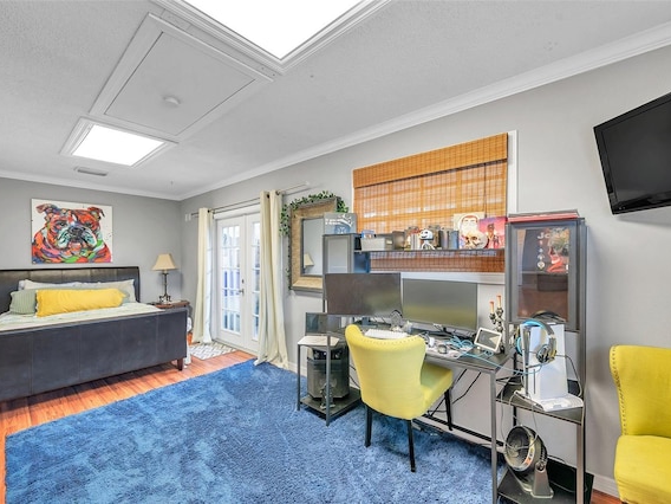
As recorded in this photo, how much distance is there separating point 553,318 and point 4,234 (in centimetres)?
622

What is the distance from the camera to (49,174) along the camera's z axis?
443 cm

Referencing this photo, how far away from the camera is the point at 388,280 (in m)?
2.53

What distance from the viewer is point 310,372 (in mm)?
2860

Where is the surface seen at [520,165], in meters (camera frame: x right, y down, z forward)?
(1.24, -0.58, 2.07)

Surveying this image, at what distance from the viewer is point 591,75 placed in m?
1.80

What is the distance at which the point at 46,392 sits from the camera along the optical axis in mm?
3211

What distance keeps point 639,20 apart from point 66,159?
510 centimetres

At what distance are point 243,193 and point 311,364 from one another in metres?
2.66

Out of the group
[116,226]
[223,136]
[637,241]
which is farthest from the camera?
[116,226]

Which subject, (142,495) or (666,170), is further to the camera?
(142,495)

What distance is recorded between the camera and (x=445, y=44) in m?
1.73

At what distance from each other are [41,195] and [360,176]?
15.2 ft

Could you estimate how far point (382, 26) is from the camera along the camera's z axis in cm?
160

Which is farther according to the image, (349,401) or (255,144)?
(255,144)

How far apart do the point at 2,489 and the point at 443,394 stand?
9.24 feet

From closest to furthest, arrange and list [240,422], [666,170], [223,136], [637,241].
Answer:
[666,170]
[637,241]
[240,422]
[223,136]

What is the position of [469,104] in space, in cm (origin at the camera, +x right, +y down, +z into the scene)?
(98, -107, 227)

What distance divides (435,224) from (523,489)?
1.72 metres

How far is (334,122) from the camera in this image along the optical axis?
2.74 m

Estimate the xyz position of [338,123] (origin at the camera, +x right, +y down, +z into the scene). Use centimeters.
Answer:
(3, -112, 276)

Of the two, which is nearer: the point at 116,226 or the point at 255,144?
the point at 255,144

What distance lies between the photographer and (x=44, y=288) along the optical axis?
14.1 feet
